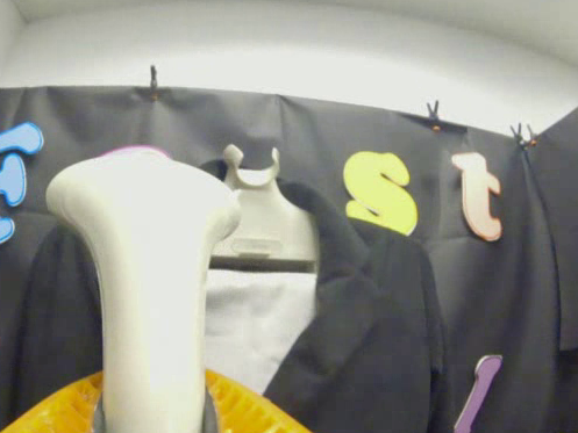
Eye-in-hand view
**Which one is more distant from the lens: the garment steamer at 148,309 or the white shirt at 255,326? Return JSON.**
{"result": "white shirt"}

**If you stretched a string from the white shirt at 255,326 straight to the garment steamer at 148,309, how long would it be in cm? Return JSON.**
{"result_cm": 19.2}

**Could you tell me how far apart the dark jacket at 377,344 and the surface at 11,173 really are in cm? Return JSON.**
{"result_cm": 77.4}

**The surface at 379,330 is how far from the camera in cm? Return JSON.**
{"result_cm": 30.3}

